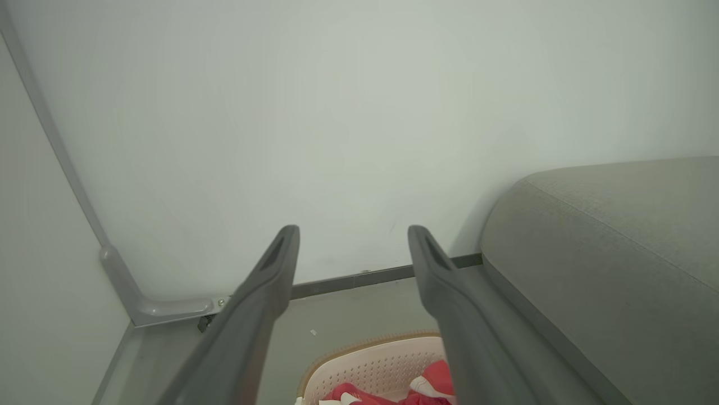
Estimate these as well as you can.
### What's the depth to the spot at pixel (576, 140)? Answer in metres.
Depth: 0.722 m.

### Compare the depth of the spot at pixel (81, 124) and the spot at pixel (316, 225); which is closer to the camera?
The spot at pixel (81, 124) sits closer.

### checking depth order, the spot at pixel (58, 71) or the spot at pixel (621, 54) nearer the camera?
It looks like the spot at pixel (58, 71) is nearer.

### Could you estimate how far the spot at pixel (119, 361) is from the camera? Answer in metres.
Close to 0.505 m.

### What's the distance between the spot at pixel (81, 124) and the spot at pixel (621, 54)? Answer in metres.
About 1.121 m, straight-line.

